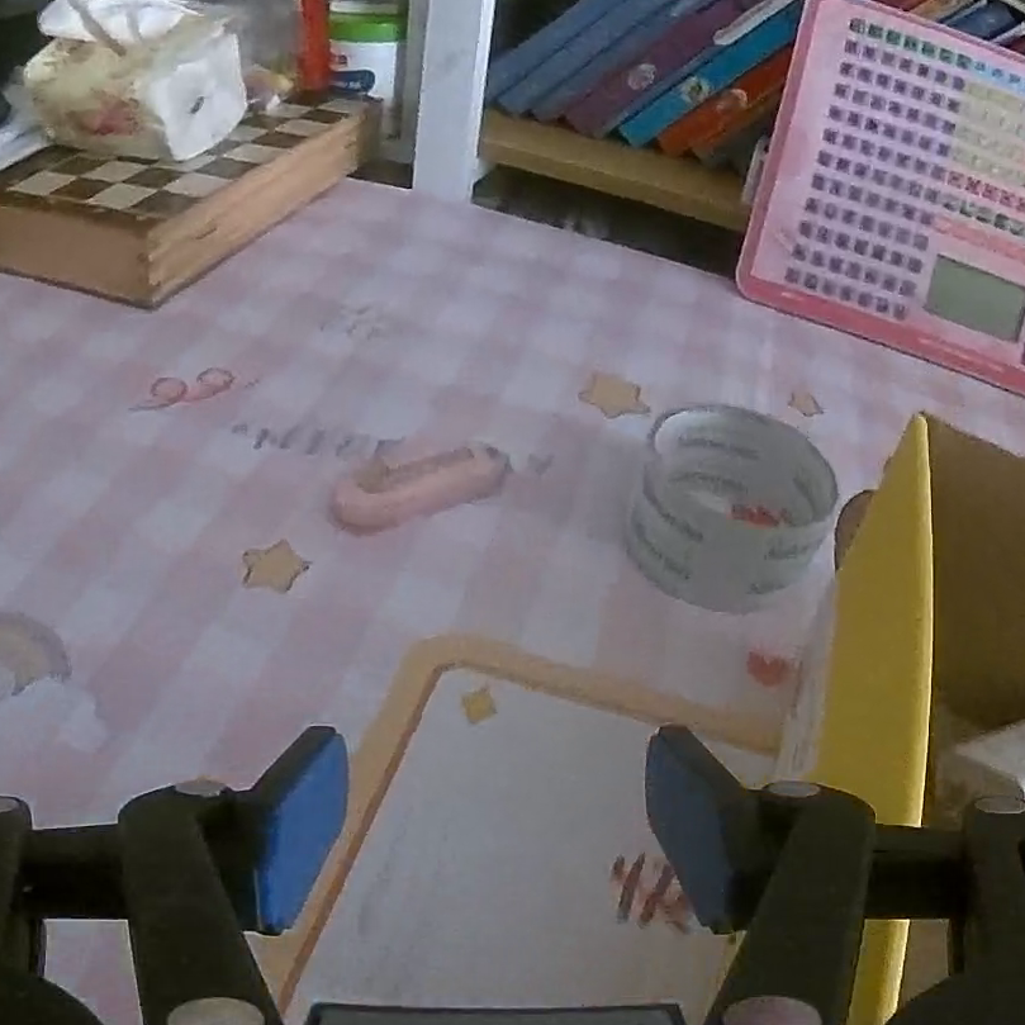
Which is further into the scene, the worktop @ (81, 465) or the box @ (886, 681)?
(A) the worktop
(B) the box
-> A
Tell me the width of the tape @ (727, 522) in the real world.
(A) 5.7 cm
(B) 8.1 cm
-> B
What's the as-the-crow-flies distance from the box @ (886, 681) to the worktop @ (81, 465)?
(A) 15.5 cm
(B) 32.4 cm
-> B
